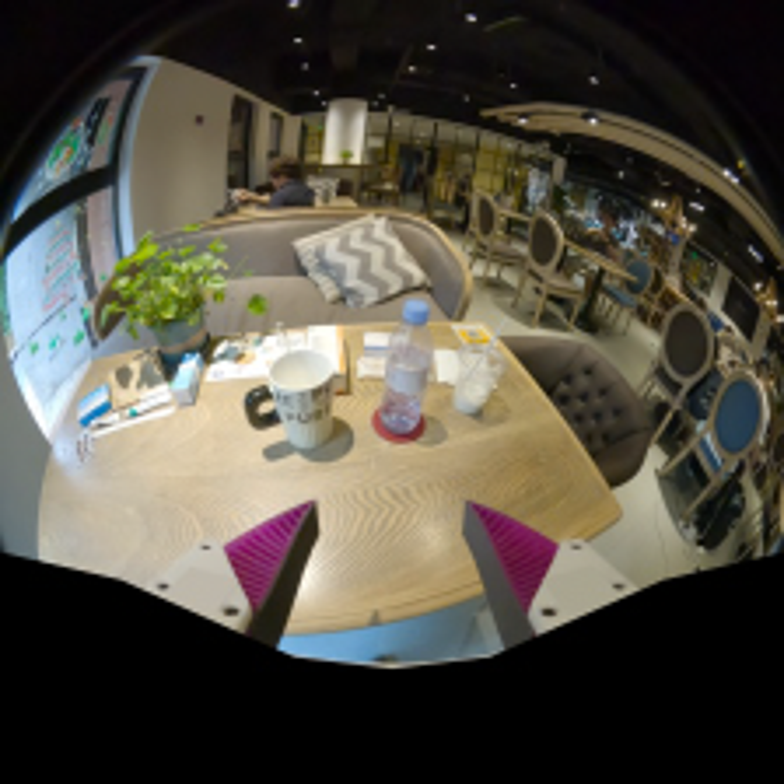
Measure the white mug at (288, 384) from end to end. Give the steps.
True span ≈ 12.2 cm
Endpoints: (288, 355), (288, 439)
Span in the image = 439 − 355 = 84 px
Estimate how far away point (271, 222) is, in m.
1.28
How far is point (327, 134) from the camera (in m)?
3.48
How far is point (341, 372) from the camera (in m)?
0.52
